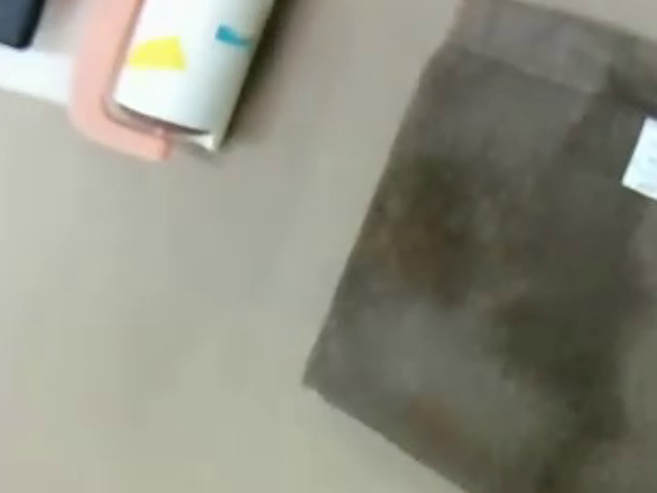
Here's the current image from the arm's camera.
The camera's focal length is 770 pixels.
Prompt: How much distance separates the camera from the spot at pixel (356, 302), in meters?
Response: around 0.291 meters

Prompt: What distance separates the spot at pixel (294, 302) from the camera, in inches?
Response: around 12.6 inches

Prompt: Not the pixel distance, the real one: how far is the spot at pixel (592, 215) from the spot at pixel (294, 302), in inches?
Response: around 5.1 inches

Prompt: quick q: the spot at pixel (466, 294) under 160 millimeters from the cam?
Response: no

